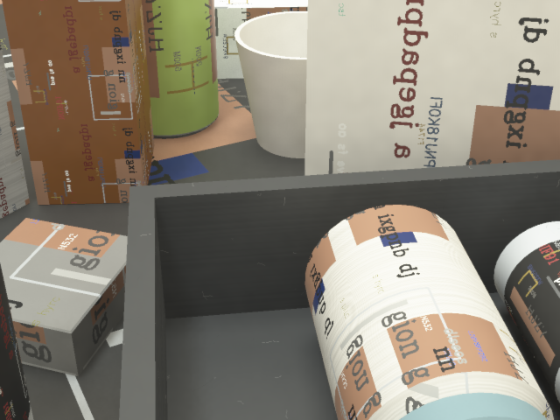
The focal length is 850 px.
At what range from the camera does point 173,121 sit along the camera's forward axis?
59.6cm

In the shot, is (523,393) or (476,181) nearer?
(523,393)

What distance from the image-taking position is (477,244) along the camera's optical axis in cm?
43.2

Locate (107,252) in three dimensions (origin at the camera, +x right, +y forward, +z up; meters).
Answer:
(-0.089, 0.439, -0.022)

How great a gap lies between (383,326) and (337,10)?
0.597ft

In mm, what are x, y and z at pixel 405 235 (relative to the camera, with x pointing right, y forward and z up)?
(53, 361, -11)

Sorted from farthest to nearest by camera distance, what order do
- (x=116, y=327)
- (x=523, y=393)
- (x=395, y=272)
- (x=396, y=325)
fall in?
(x=116, y=327) → (x=395, y=272) → (x=396, y=325) → (x=523, y=393)

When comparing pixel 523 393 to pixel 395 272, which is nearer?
pixel 523 393

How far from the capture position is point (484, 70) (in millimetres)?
433

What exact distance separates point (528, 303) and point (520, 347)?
38mm

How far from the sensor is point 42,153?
51.1 cm

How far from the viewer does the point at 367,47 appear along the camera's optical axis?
43.7 centimetres

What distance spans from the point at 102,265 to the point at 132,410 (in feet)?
0.523

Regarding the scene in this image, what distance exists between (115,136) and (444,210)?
0.204 m

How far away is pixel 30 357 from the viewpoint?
0.404 metres

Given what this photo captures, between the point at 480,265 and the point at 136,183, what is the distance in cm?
21.5

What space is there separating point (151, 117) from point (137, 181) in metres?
0.075

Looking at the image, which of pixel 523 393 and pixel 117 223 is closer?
pixel 523 393

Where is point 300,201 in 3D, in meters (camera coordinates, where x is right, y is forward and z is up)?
(0.010, 0.405, 0.004)

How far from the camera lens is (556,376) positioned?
1.170 ft

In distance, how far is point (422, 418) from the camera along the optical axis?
0.282 meters

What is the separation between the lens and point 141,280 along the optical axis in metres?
0.340

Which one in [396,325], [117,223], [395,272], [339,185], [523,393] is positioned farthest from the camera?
[117,223]
